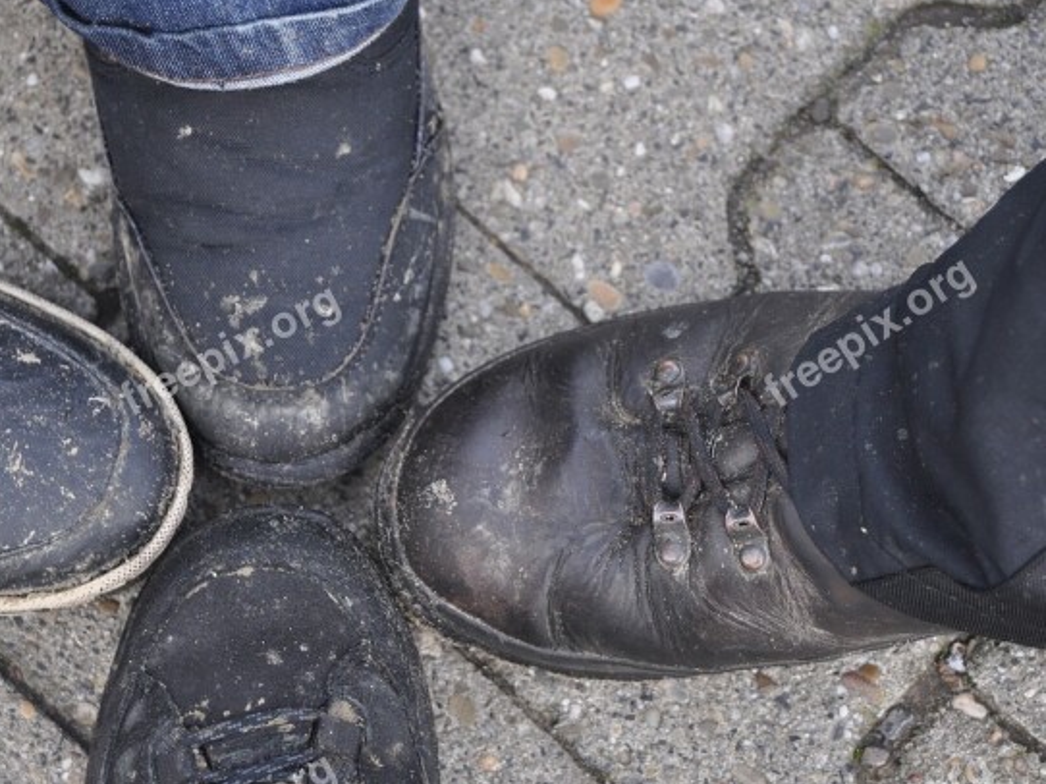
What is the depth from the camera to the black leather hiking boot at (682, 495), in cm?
114.1
